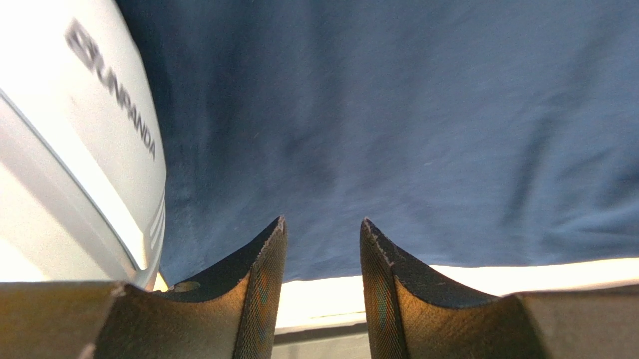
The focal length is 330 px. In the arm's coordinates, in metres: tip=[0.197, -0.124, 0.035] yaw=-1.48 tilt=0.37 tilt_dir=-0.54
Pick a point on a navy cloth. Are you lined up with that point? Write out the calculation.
Navy cloth: pixel (431, 115)
Going straight down, the gripper lands at: (311, 190)
Offset right in the image ≈ 0.061 m
Offset up in the image ≈ 0.039 m
Image right, in the arm's axes = (cos(yaw), sin(yaw)) = (cos(-1.48), sin(-1.48)) = (0.091, -0.996)
Image up, in the arm's axes = (-sin(yaw), cos(yaw)) = (0.996, 0.091)
Move = offset right × image right + offset up × image up = 0.061 × (0.091, -0.996) + 0.039 × (0.996, 0.091) = (0.044, -0.057) m
New position = tip + move = (0.197, -0.124) + (0.044, -0.057) = (0.241, -0.181) m
Distance to move = √(0.044² + (-0.057)²) = 0.072 m
Lined up (within 0.02 m)? 0.072 ≥ 0.02, so no
